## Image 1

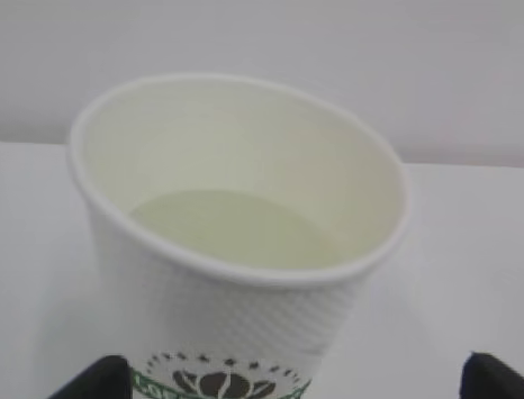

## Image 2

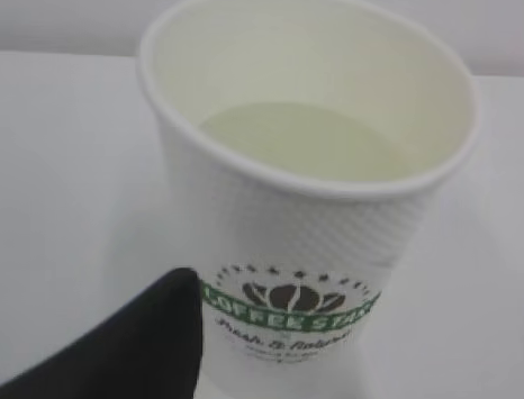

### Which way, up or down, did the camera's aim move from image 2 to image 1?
Up.

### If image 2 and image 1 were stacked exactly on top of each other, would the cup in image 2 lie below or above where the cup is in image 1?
Above.

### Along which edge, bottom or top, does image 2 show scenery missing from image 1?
Bottom.

